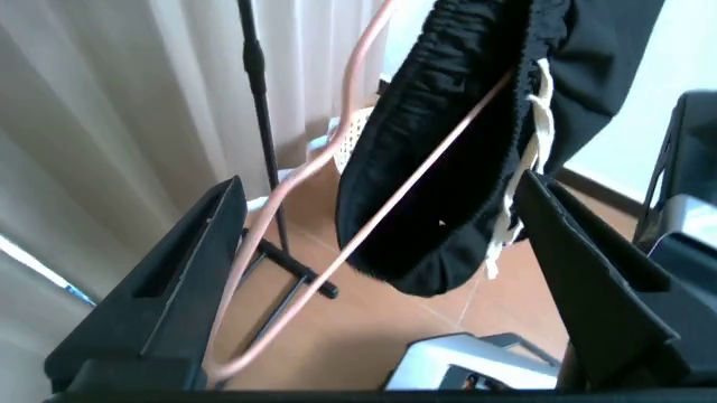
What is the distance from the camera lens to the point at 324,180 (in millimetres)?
1436

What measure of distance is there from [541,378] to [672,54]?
98.9 centimetres

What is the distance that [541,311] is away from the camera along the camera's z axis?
1.208 m

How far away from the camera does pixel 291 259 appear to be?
3.934ft

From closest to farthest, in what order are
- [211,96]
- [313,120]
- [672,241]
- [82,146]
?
[672,241] < [82,146] < [211,96] < [313,120]

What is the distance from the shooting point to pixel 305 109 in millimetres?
1242

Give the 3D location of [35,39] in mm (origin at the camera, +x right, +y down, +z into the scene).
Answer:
(-454, -229, 513)

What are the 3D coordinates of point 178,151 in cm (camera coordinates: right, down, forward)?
(-42.1, -11.8, 86.2)

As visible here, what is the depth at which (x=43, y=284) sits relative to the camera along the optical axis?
0.688 meters

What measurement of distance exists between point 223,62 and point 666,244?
85.3 cm

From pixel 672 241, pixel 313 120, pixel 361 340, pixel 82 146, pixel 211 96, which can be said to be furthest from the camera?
pixel 313 120

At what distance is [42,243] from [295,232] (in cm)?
74.0

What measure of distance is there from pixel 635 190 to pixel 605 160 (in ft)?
0.561

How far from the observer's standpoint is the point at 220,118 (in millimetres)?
956

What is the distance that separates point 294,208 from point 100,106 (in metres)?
0.759

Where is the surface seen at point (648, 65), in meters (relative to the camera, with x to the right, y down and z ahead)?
(0.883, -0.413, 1.103)

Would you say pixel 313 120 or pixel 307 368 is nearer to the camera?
pixel 307 368

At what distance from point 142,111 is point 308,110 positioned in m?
0.618

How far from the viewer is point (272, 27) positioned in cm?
89.5

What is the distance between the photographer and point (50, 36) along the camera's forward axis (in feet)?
1.777

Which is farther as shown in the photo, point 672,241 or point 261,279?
point 261,279

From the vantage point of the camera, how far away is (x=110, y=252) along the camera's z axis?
83.6 cm
